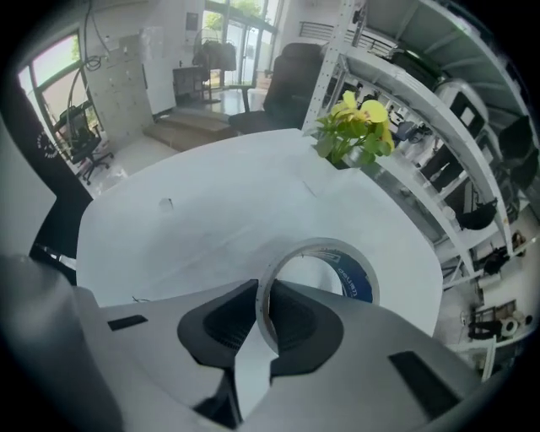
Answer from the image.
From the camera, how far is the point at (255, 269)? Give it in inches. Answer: approx. 5.5 inches
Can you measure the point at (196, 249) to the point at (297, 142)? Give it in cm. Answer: approx. 34.2 centimetres
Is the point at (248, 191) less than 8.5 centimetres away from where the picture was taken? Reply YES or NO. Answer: NO
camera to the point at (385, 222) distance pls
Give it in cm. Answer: approx. 21.2 centimetres
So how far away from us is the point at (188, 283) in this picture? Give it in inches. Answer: approx. 4.7 inches
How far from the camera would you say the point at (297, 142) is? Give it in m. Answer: approx. 0.315 metres
